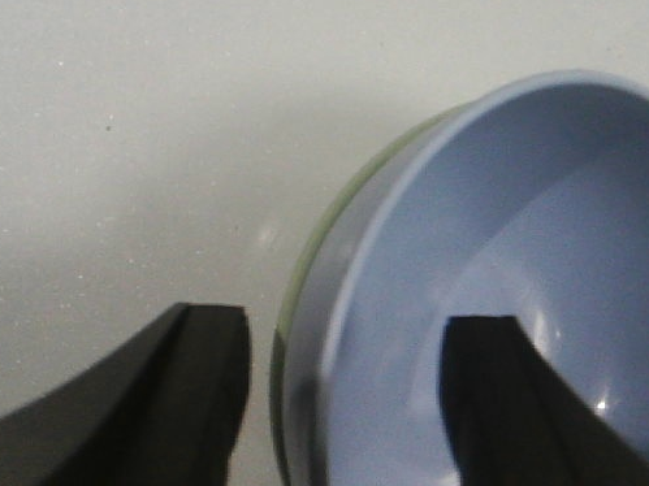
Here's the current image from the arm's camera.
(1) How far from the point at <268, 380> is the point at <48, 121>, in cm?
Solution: A string stretched from the point at <48, 121> to the point at <268, 380> would measure 9.9 cm.
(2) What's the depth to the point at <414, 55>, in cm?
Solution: The point at <414, 55> is at a depth of 20.6 cm.
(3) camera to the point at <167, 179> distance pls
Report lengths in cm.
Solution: The point at <167, 179> is at a depth of 19.1 cm.
